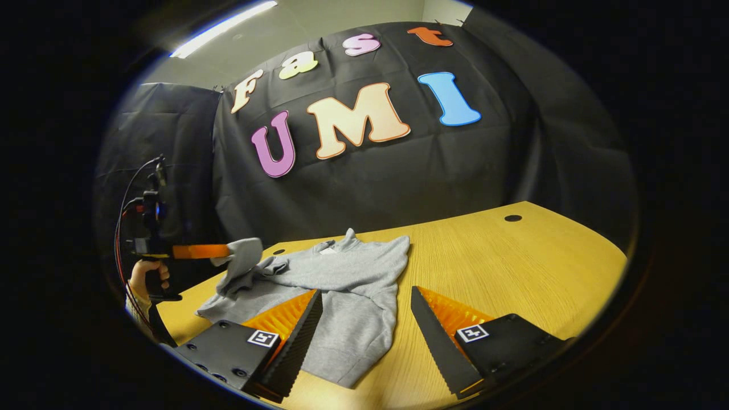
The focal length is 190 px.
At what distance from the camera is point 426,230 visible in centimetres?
56.0

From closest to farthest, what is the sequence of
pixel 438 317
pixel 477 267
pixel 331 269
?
pixel 438 317, pixel 477 267, pixel 331 269

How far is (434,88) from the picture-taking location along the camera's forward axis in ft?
1.726

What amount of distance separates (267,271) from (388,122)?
2.279ft

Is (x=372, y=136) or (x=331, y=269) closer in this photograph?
(x=331, y=269)

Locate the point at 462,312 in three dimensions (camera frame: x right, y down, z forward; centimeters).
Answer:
(6.2, 7.5, 8.7)

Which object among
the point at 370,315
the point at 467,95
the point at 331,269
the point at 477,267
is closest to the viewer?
the point at 370,315

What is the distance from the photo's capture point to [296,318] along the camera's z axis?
0.305 ft

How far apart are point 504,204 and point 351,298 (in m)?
0.661

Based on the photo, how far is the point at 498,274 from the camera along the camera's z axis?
9.14 inches

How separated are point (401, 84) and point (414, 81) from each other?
0.197ft

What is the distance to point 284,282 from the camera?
1.242 ft

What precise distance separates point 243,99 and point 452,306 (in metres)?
1.298

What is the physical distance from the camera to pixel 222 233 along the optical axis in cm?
86.7

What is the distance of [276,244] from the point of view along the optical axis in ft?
2.856

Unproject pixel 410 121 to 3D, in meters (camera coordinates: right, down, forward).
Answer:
(0.167, -0.370, 0.583)

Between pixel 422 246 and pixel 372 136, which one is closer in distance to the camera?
pixel 422 246

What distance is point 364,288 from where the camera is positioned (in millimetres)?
301

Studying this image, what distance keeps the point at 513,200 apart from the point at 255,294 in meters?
0.923

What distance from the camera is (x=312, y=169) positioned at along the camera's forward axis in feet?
2.351

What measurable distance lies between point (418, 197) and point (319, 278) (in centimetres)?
45.6

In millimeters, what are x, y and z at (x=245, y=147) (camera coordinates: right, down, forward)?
(-646, -383, 773)

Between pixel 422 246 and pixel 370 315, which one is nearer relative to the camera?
pixel 370 315
